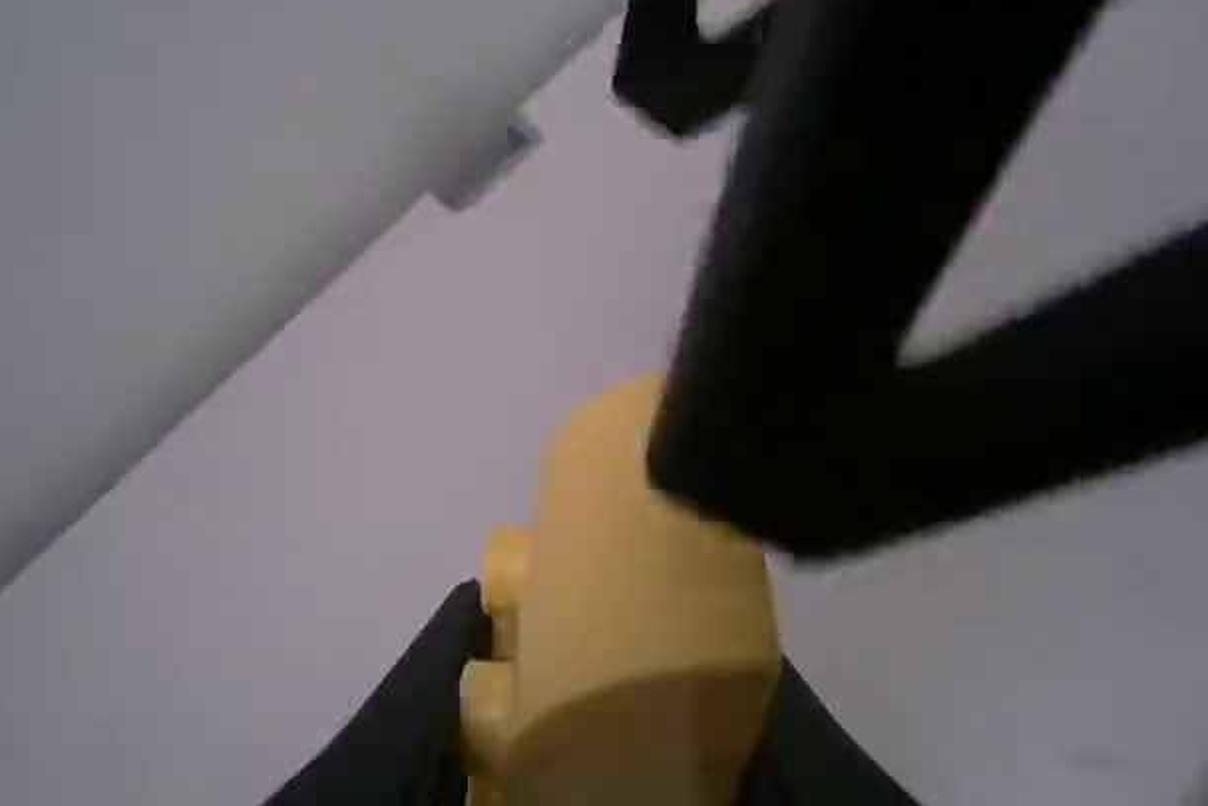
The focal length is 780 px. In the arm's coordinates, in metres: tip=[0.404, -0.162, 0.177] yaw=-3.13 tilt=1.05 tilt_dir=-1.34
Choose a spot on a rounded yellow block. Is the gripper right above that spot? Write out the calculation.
Rounded yellow block: pixel (649, 617)
Where the gripper would land: (592, 619)
Gap right in the picture ~ 0.019 m
Gap up in the picture ~ -0.008 m
Picture right, in the arm's axes = (cos(yaw), sin(yaw)) = (cos(-3.13), sin(-3.13)) = (-1.000, -0.012)
Picture up, in the arm's axes = (-sin(yaw), cos(yaw)) = (0.012, -1.000)
Move = gap right * picture right + gap up * picture up = 0.019 * (-1.000, -0.012) + (-0.008) * (0.012, -1.000) = (-0.019, 0.008) m
Target = tip + move = (0.404, -0.162) + (-0.019, 0.008) = (0.385, -0.154) m
Length of the move = sqrt((-0.019)**2 + 0.008**2) = 0.021 m
Lined up (within 0.02 m)? 0.021 >= 0.02, so no
